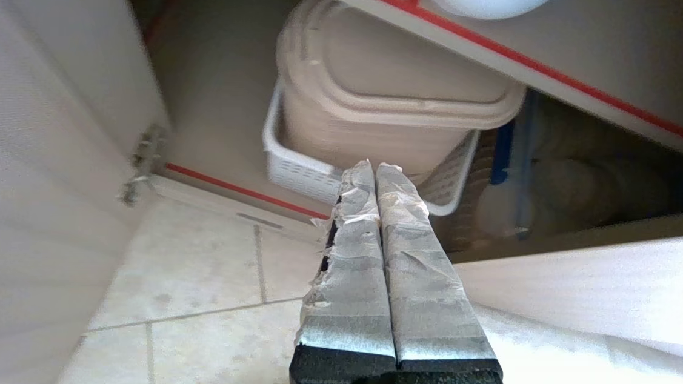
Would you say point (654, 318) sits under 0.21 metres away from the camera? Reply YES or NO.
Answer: NO
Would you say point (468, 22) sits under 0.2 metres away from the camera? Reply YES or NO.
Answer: NO
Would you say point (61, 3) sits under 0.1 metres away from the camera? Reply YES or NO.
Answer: NO
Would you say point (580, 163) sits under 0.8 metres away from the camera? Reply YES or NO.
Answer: YES
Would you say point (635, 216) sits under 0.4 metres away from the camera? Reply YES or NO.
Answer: NO
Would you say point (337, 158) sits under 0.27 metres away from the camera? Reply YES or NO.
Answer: NO
